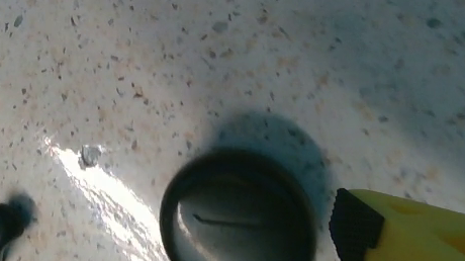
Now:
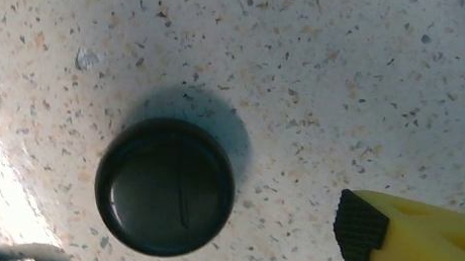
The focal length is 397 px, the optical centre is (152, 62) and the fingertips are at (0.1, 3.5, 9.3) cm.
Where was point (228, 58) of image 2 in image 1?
[212, 116]
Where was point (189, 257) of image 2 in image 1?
out of view
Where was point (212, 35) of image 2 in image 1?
[189, 100]
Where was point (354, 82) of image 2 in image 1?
[362, 101]
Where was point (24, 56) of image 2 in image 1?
[44, 165]
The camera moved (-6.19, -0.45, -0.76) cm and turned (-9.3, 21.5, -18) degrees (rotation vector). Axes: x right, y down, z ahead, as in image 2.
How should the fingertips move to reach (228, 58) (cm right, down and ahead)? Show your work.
In image 1: (212, 116)
Lens distortion: small
With the camera's turn undone = (212, 116) rotated by (9.3, -21.5, 18) degrees = (54, 44)
Disparity in x = 54 − 228 = -174 px
Pixels from centre = 54 − 152 = -98 px
Depth = (focal length × move right − pixels from centre × move ahead) ÷ disparity = (397 × (-6.19) − (-98) × (-0.76)) ÷ (-174) = (-2457.43 − 74.48) ÷ (-174) = -2531.91 ÷ (-174) = 14.6 cm
Right of the camera = (x − centre x) × depth ÷ focal length = (228 − 152) × 14.6 ÷ 397 = 2.8 cm
Down from the camera = (y − centre y) × depth ÷ focal length = (58 − 62) × 14.6 ÷ 397 = -0.1 cm
From the fingertips = (right, down, depth) − fingertips = (2.8, -0.1, 14.6) − (0.1, 3.5, 9.3) = (2.7, -3.6, 5.3) cm
Between the fingers? no
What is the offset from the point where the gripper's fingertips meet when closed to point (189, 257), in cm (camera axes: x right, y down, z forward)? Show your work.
In image 1: out of view, so can't triangulate
Estimated depth ≈ 15.6 cm
Right of the camera = (x − centre x) × depth ÷ focal length = (189 − 152) × 15.6 ÷ 397 = 1.5 cm
Down from the camera = (y − centre y) × depth ÷ focal length = (257 − 62) × 15.6 ÷ 397 = 7.7 cm
From the fingertips = (right, down, depth) − fingertips = (1.5, 7.7, 15.6) − (0.1, 3.5, 9.3) = (1.4, 4.2, 6.3) cm
Between the fingers? no
